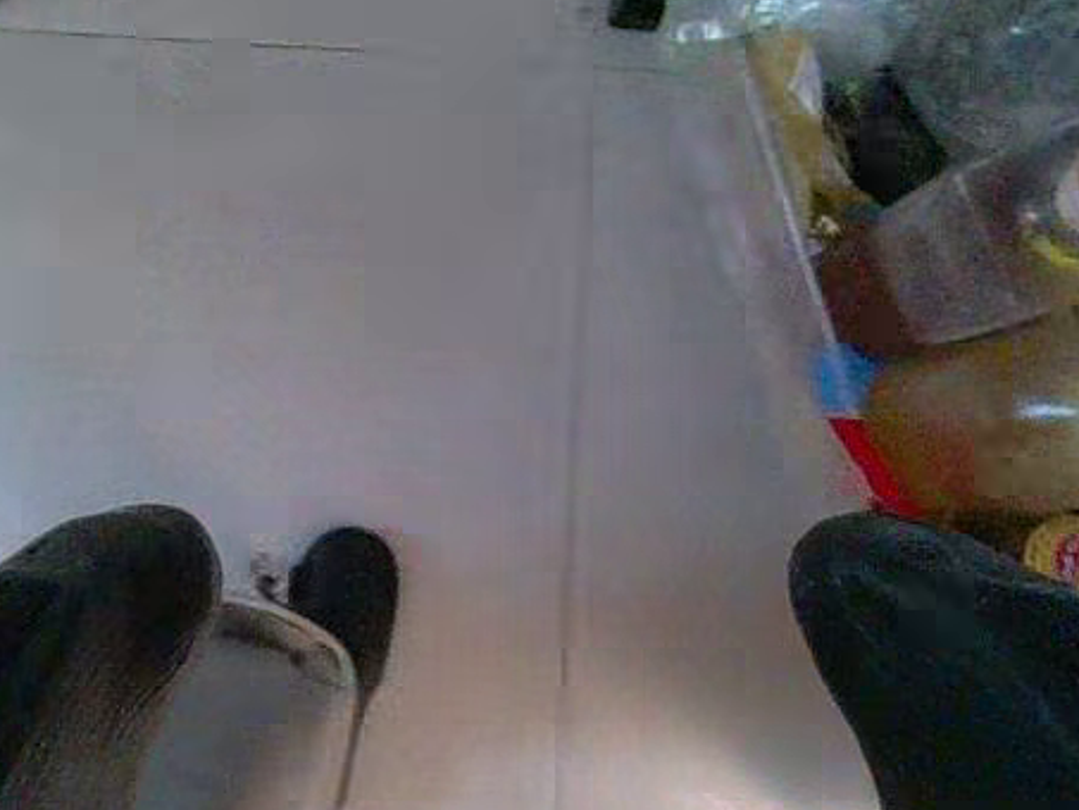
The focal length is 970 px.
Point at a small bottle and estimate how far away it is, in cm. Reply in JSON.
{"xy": [1020, 232], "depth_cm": 36.9}
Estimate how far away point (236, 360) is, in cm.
65.7
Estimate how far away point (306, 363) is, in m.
0.657
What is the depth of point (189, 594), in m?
0.101
